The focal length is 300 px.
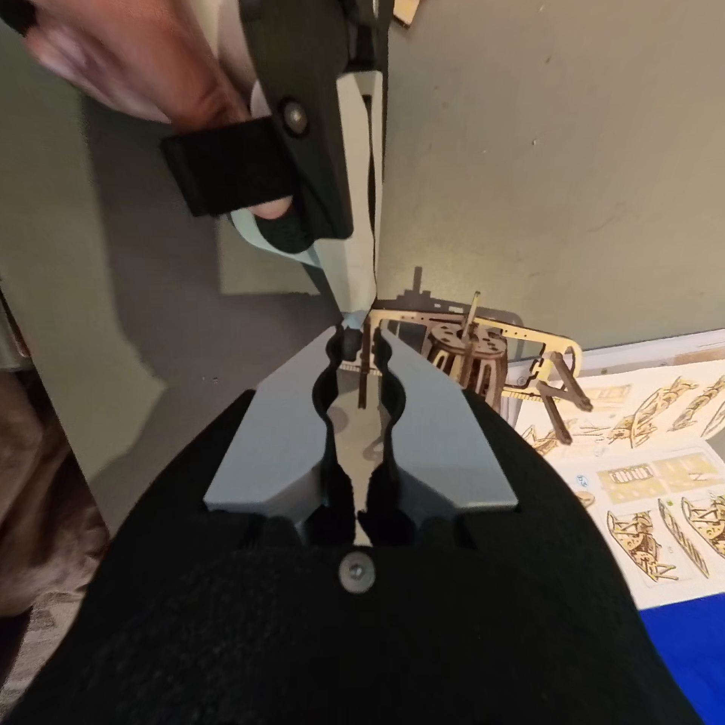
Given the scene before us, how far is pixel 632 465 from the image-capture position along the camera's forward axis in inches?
8.80

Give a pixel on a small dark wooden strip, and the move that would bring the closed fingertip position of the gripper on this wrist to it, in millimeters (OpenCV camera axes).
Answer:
[363, 372], offset (2, 21, 18)

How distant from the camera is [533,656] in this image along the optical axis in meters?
0.041

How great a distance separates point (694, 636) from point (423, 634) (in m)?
0.406

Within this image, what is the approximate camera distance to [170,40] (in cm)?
7.6

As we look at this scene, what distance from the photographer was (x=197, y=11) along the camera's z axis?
0.276ft

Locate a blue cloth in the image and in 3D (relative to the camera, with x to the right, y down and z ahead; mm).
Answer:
[698,647], at (281, 239, 255)

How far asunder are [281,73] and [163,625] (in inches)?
4.13

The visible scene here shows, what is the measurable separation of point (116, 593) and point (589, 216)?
0.782 ft

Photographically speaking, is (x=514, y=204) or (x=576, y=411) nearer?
(x=514, y=204)

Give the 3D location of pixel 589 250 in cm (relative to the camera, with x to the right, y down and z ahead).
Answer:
(13.2, -6.5, 17.7)

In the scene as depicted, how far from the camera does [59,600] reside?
3.481ft

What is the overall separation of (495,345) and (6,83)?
233 millimetres

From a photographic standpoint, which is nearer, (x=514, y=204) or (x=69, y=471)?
(x=514, y=204)

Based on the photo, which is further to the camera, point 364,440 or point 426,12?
point 364,440

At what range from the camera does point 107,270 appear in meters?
0.152

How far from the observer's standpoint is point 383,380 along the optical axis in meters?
0.105

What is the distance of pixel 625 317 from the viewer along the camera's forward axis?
0.194m

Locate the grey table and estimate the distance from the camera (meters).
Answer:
[549, 157], 0.158 meters

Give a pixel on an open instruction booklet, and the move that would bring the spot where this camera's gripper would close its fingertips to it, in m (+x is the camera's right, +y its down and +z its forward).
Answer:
[627, 451], offset (0.195, 0.080, 0.071)

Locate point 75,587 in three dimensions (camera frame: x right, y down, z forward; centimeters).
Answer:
(-25.8, 20.3, 27.4)
